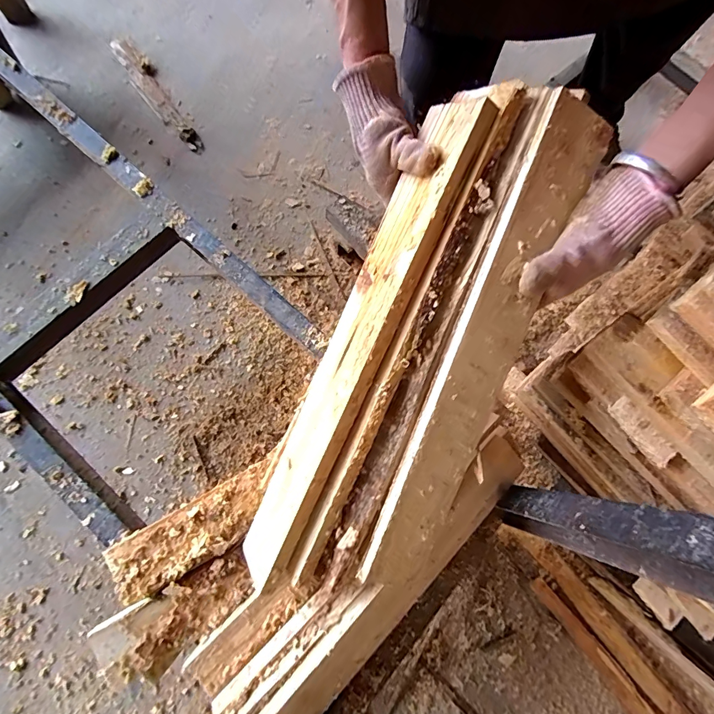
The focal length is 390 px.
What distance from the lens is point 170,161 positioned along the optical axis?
932mm

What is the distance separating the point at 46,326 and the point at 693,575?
82.8 cm

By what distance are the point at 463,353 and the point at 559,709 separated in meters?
0.737

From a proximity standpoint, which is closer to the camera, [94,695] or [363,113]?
[363,113]

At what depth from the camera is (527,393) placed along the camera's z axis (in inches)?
22.08

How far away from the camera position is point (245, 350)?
0.818 m

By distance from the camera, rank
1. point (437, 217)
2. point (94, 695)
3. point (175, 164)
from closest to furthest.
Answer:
1. point (437, 217)
2. point (94, 695)
3. point (175, 164)

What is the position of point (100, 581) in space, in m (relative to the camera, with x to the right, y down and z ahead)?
(-0.461, 0.403, 0.700)

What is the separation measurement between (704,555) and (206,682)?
52.5cm

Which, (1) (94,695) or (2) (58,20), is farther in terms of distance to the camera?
(2) (58,20)

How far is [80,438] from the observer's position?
0.762 metres

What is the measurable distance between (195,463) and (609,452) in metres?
0.692

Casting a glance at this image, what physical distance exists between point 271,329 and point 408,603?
1.836 ft

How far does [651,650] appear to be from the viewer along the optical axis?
0.704 metres

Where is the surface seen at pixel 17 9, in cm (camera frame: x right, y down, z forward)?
(-89.2, -91.2, 102.5)

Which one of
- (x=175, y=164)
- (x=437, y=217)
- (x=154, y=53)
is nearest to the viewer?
(x=437, y=217)

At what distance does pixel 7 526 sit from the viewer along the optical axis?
71.6 cm

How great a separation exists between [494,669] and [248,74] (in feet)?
4.705

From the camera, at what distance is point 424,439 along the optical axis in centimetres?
38.4

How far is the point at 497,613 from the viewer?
71.1 cm

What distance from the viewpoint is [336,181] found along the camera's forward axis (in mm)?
938

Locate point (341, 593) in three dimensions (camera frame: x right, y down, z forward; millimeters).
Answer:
(-19, 287, 473)

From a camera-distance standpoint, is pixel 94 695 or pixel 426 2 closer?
pixel 426 2
